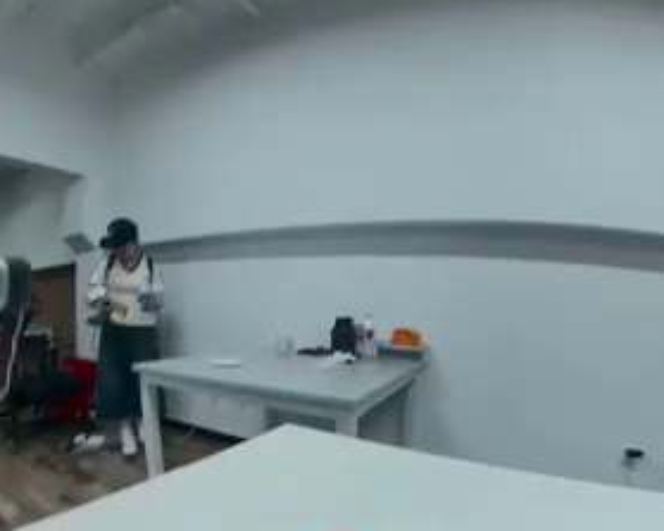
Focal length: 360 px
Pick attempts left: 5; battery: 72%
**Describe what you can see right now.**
I see a pale room where a person in a dark cap stands beside a light-coloured table with a few items on it, with another pale surface in the foreground.

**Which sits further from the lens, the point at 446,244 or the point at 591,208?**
The point at 446,244

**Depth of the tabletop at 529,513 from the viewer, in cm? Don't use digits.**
Thirty-six centimetres

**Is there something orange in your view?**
Yes, there is an orange object near the far corner of the table.

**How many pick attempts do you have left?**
I have 5 pick attempts left.

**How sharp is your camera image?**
The image is rather blurry, with little fine detail.

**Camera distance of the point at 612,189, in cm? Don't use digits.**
One hundred forty-seven centimetres

